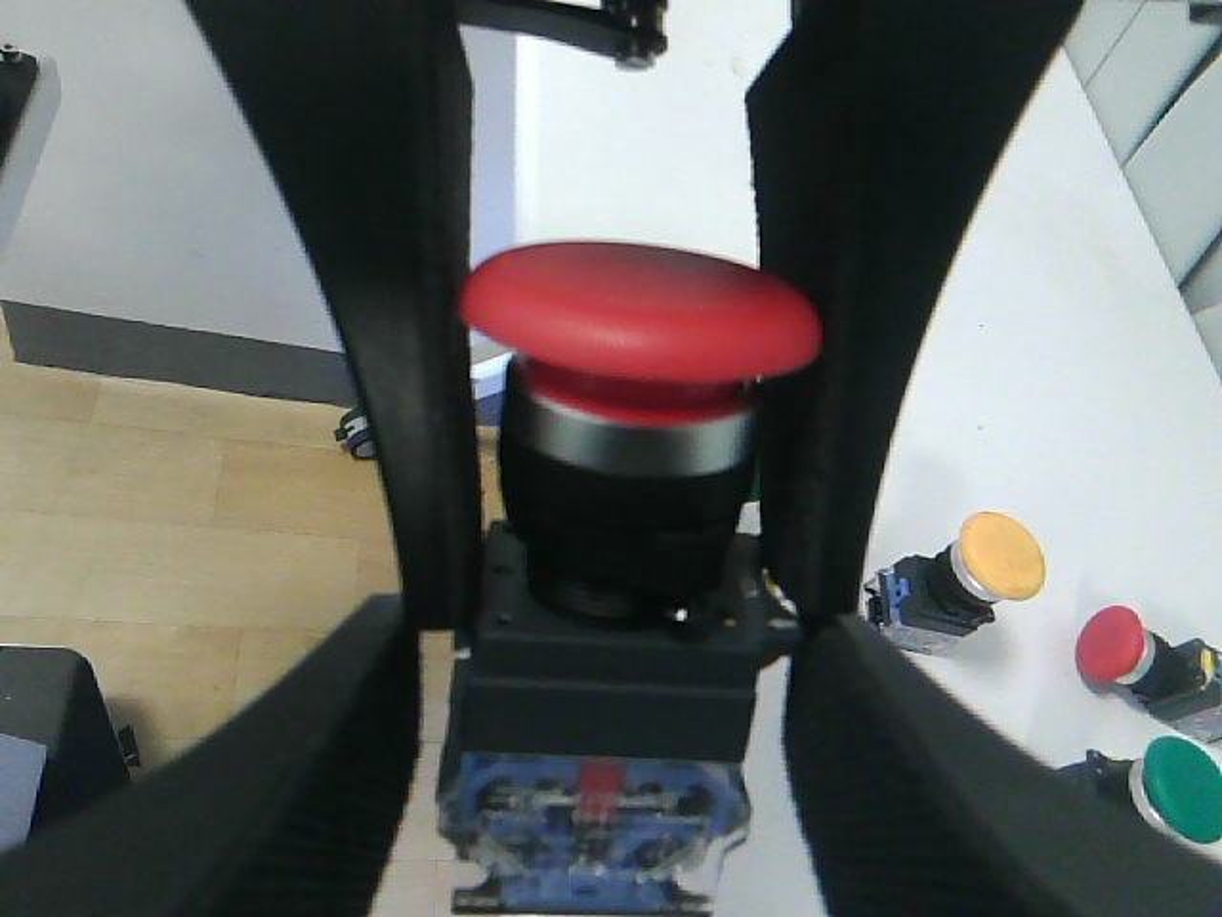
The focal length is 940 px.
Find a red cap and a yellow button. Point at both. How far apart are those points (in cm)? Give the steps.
Red cap: at (1110, 640), depth ≈ 44.0 cm
Yellow button: at (1003, 558), depth ≈ 37.6 cm
Gap in the image plane ≈ 8.9 cm
Depth gap = 44.0 − 37.6 = 6.4 cm
Total distance = √(gap in the image plane² + depth gap²) = √(8.9² + 6.4²) = 11.0 cm
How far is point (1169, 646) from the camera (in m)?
0.436
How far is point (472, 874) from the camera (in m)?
0.122
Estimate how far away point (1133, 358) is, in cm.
59.2
